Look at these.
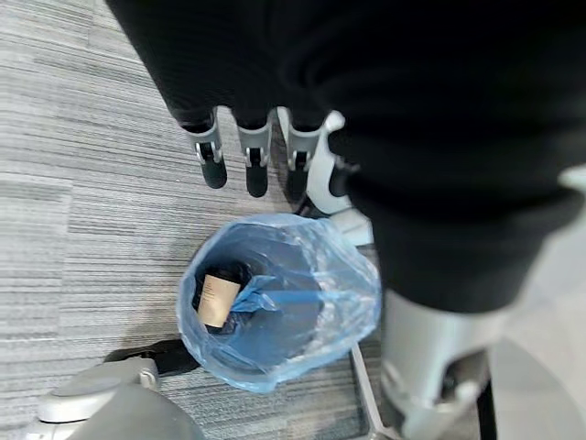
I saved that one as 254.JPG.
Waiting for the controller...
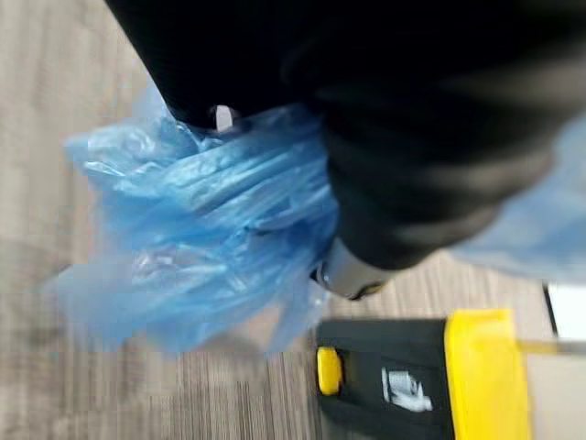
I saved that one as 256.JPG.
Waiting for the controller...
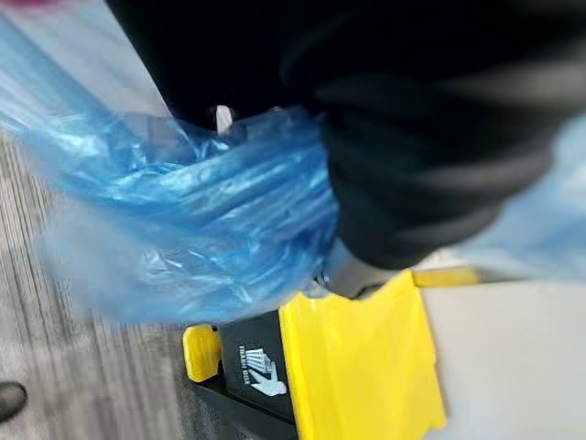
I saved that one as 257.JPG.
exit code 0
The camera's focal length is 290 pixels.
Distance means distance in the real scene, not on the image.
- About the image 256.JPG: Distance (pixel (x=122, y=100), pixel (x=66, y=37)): 0.160 metres
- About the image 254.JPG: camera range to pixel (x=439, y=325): 0.065 metres
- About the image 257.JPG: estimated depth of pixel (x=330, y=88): 0.054 metres
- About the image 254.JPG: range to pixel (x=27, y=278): 0.479 metres
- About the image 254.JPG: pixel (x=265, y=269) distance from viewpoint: 0.552 metres
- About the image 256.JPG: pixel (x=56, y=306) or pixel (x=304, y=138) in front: pixel (x=304, y=138)
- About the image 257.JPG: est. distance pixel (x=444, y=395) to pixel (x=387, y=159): 0.668 metres
